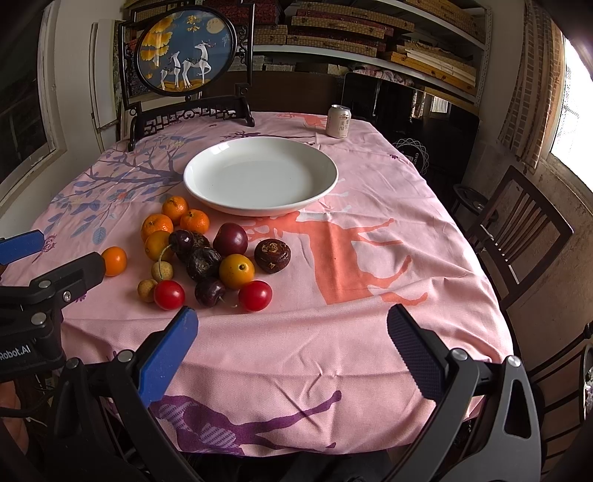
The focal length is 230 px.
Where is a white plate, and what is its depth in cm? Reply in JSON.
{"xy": [250, 176], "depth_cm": 38.1}
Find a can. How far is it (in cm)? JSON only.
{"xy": [338, 116], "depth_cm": 54.3}
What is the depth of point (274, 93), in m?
1.12
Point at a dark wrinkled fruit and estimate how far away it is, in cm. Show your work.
Pixel: (272, 253)
Edge pixels: (259, 242), (284, 267)
Span in pixels = sqrt((284 - 259)^2 + (267 - 242)^2) = 35 px
Physical span: about 3.9 cm
Depth = focal length * physical span / span in pixels = 230 * 3.9 / 35 = 25.6 cm
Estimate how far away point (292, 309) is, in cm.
21.9
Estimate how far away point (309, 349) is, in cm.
18.2
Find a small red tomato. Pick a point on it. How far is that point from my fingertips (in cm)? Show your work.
Where the fingertips would meet: at (295, 305), depth: about 12.9 cm
Small red tomato: at (256, 293), depth: about 20.4 cm
Ahead = object depth - fingertip depth = 20.4 - 12.9 = 7.5 cm
Right of the fingertips: about -3.5 cm
Down from the fingertips: about 1.1 cm
Distance = sqrt(ahead^2 + right^2 + down^2) = sqrt(7.5^2 + (-3.5)^2 + 1.1^2) = 8.3 cm
